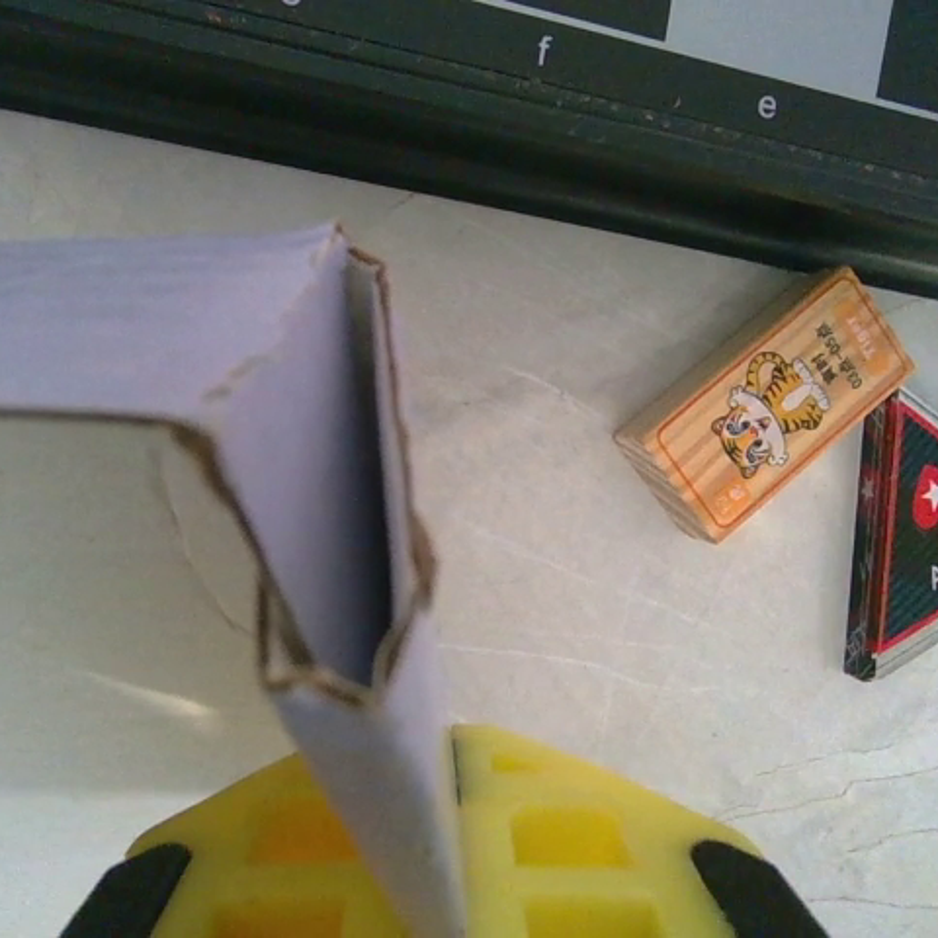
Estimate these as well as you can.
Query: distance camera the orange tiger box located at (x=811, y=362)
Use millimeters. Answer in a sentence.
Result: Looking through the camera, the orange tiger box located at (x=811, y=362) is about 161 mm away.
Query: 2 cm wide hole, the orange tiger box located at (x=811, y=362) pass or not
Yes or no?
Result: no
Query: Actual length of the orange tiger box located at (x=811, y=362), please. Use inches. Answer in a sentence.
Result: The true length of the orange tiger box located at (x=811, y=362), not its pixel size, is 2.4 in.
